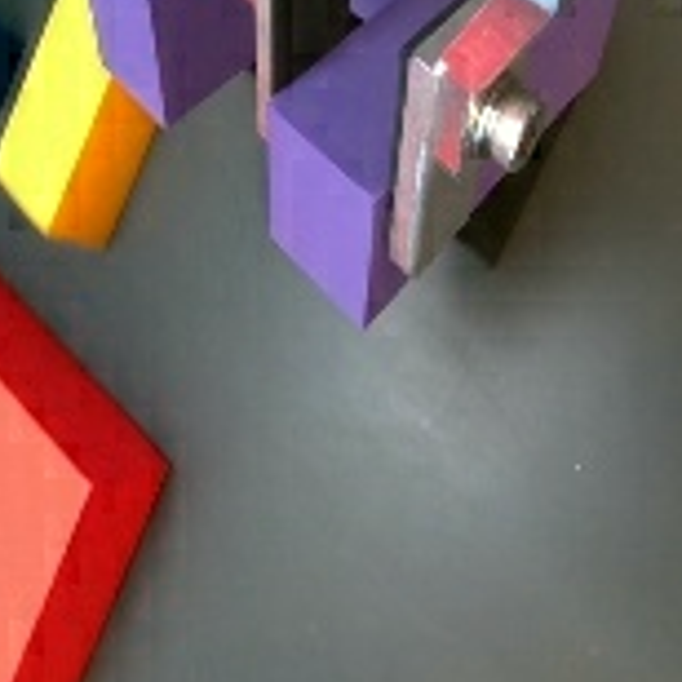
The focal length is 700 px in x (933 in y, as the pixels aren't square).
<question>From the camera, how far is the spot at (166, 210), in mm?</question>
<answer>Approx. 291 mm.</answer>
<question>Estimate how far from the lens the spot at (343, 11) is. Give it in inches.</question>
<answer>Approx. 6.1 in.</answer>
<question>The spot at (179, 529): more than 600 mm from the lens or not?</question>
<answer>No.</answer>
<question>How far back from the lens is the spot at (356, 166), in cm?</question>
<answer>Approx. 14.0 cm.</answer>
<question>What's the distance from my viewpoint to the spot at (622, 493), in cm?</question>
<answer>Approx. 23.4 cm.</answer>
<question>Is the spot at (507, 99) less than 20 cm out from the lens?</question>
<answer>Yes.</answer>
